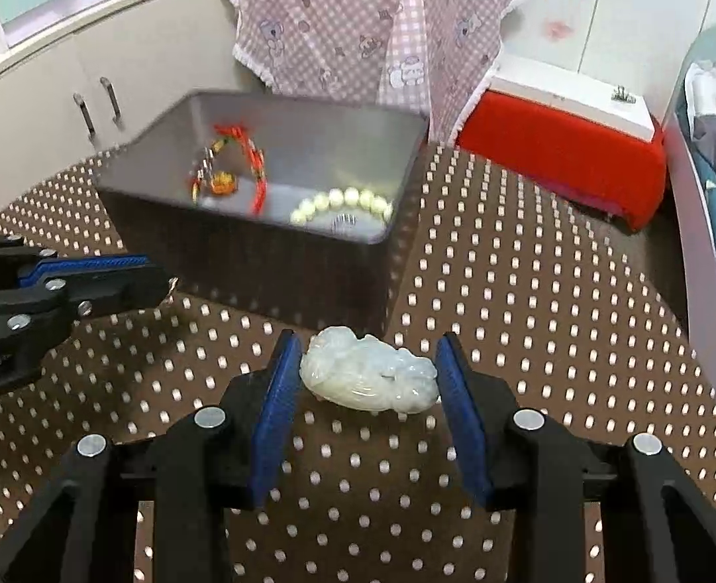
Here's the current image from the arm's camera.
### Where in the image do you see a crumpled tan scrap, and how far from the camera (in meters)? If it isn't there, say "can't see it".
can't see it

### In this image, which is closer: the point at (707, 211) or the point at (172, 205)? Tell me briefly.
the point at (172, 205)

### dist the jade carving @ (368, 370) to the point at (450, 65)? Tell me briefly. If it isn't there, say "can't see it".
~1.016 metres

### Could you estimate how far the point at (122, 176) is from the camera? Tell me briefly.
Depth: 0.174 metres.

